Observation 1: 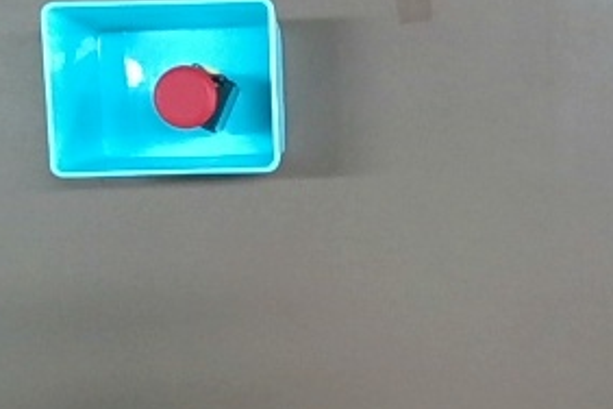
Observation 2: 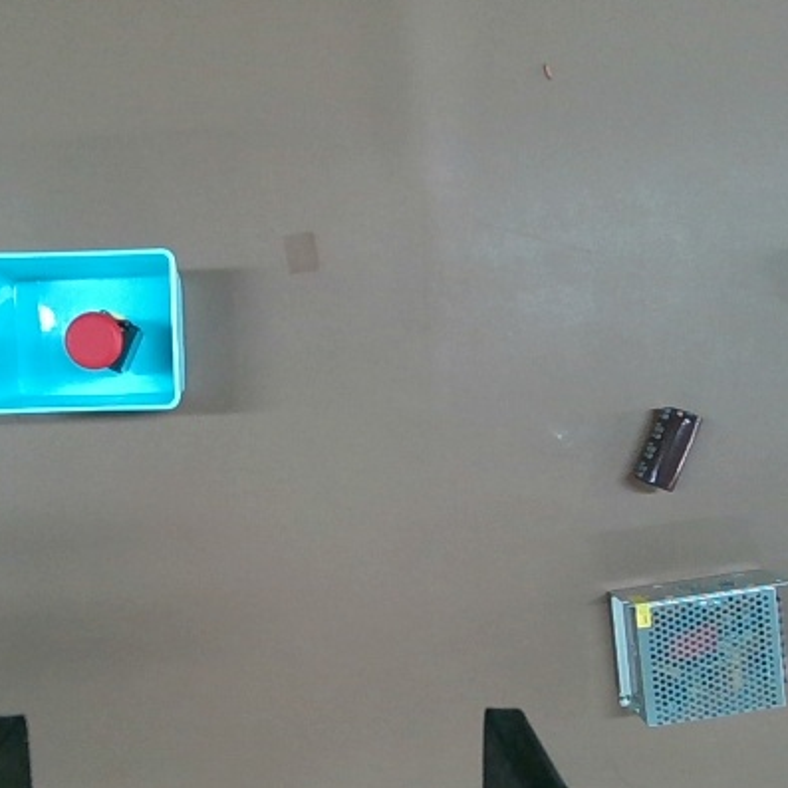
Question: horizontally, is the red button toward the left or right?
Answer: left

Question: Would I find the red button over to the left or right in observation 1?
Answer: left

